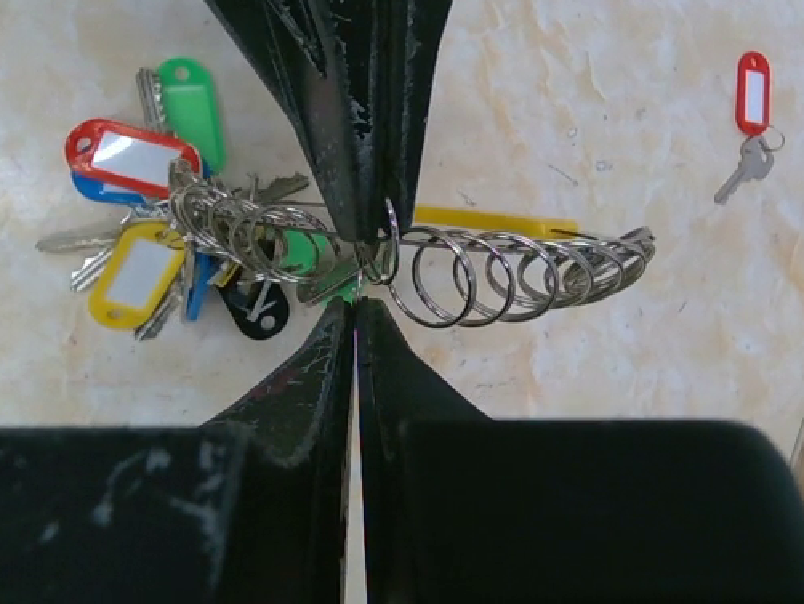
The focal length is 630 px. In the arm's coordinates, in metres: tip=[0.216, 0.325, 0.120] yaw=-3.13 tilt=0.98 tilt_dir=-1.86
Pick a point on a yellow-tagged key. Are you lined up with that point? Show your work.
Yellow-tagged key: at (146, 260)
Going straight down, the gripper lands at: (258, 286)
Offset right in the image ≈ -0.041 m
Offset up in the image ≈ 0.010 m
Image right, in the arm's axes = (cos(yaw), sin(yaw)) = (cos(-3.13), sin(-3.13)) = (-1.000, -0.012)
Image up, in the arm's axes = (-sin(yaw), cos(yaw)) = (0.012, -1.000)
Move = offset right × image right + offset up × image up = -0.041 × (-1.000, -0.012) + 0.010 × (0.012, -1.000) = (0.041, -0.010) m
Goal = tip + move = (0.216, 0.325) + (0.041, -0.010) = (0.257, 0.315) m
Distance to move = √(0.041² + (-0.010)²) = 0.042 m
Lined up (within 0.02 m)? 0.042 ≥ 0.02, so no
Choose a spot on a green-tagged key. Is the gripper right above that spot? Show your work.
Green-tagged key: at (189, 92)
Going straight down, the gripper lands at: (258, 286)
Offset right in the image ≈ -0.026 m
Offset up in the image ≈ 0.073 m
Image right, in the arm's axes = (cos(yaw), sin(yaw)) = (cos(-3.13), sin(-3.13)) = (-1.000, -0.012)
Image up, in the arm's axes = (-sin(yaw), cos(yaw)) = (0.012, -1.000)
Move = offset right × image right + offset up × image up = -0.026 × (-1.000, -0.012) + 0.073 × (0.012, -1.000) = (0.027, -0.073) m
Goal = tip + move = (0.216, 0.325) + (0.027, -0.073) = (0.243, 0.252) m
Distance to move = √(0.027² + (-0.073)²) = 0.078 m
Lined up (within 0.02 m)? 0.078 ≥ 0.02, so no
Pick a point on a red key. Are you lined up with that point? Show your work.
Red key: at (755, 74)
Going straight down, the gripper lands at: (258, 286)
Offset right in the image ≈ 0.285 m
Offset up in the image ≈ 0.116 m
Image right, in the arm's axes = (cos(yaw), sin(yaw)) = (cos(-3.13), sin(-3.13)) = (-1.000, -0.012)
Image up, in the arm's axes = (-sin(yaw), cos(yaw)) = (0.012, -1.000)
Move = offset right × image right + offset up × image up = 0.285 × (-1.000, -0.012) + 0.116 × (0.012, -1.000) = (-0.284, -0.119) m
Goal = tip + move = (0.216, 0.325) + (-0.284, -0.119) = (-0.068, 0.206) m
Distance to move = √((-0.284)² + (-0.119)²) = 0.308 m
Lined up (within 0.02 m)? 0.308 ≥ 0.02, so no
